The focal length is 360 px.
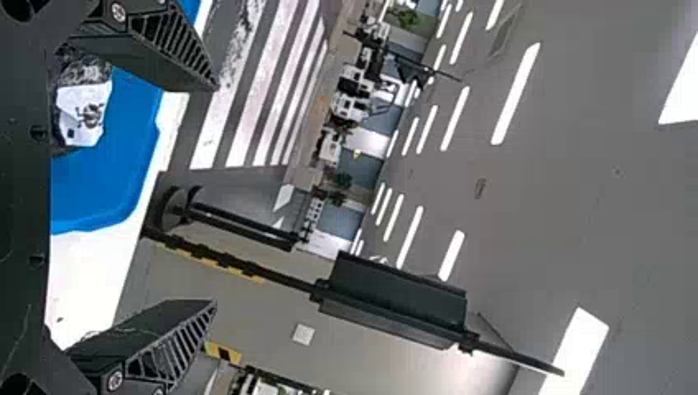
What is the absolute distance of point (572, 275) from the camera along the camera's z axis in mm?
2317

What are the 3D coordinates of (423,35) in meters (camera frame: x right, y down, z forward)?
(2.516, -5.453, 12.062)

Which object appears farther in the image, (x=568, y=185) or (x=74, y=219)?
(x=568, y=185)

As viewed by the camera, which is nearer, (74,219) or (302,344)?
(74,219)

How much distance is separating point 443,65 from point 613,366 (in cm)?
844.4

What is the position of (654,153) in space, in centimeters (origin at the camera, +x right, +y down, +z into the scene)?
(174.3, -23.9, 202.0)

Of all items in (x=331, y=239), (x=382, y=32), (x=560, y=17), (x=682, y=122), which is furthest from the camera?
(x=331, y=239)

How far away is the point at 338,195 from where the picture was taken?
477.91 inches

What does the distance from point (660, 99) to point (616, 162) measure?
1.372ft

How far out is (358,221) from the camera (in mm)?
12455

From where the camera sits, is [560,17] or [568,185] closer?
[568,185]

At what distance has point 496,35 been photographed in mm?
5618

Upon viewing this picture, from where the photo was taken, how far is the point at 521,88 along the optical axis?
408.5 centimetres

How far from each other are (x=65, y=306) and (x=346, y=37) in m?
6.885

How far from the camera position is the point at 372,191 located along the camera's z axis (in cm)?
1240.1

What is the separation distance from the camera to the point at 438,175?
6.178 metres

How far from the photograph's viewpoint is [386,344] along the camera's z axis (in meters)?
2.438

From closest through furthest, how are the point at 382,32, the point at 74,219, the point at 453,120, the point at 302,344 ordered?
1. the point at 74,219
2. the point at 302,344
3. the point at 453,120
4. the point at 382,32

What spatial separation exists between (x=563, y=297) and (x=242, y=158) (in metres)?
2.994

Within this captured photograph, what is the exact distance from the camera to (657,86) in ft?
7.086

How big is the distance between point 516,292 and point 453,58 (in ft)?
21.919

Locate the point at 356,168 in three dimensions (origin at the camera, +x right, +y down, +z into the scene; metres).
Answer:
(0.227, -0.927, 12.331)

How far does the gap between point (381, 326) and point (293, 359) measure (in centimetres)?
96.0
